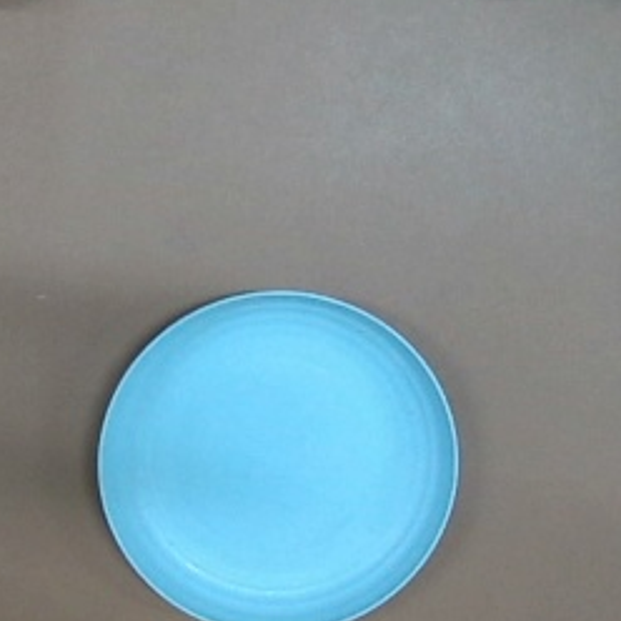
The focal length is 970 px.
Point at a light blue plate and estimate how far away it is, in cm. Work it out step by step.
Pixel: (279, 454)
Edges: (101, 463), (456, 463)
Apparent span = 456 − 101 = 355 px
Actual span ≈ 20.0 cm
Depth = focal length × actual span ÷ apparent span = 970 × 20.0 ÷ 355 = 54.6 cm
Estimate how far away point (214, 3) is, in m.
0.509
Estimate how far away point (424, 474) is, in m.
0.552
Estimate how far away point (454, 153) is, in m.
0.524
